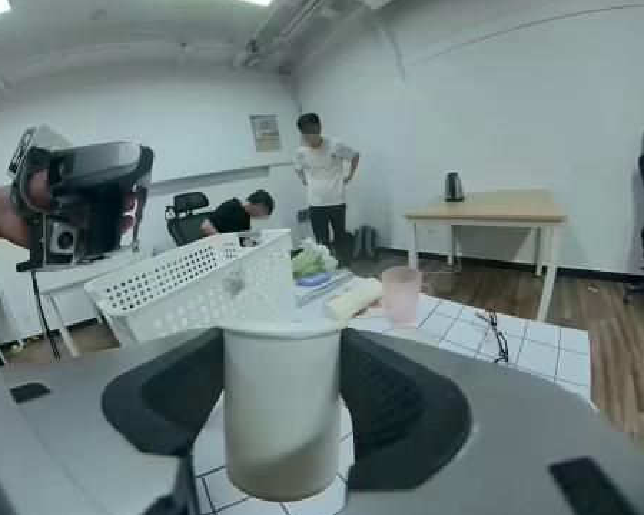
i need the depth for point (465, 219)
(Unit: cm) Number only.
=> 122.2
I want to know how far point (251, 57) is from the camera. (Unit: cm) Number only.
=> 217.1
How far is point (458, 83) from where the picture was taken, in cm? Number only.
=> 155.3
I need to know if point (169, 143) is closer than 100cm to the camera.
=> No.
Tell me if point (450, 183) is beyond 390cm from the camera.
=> No.
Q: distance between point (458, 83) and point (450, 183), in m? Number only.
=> 1.067
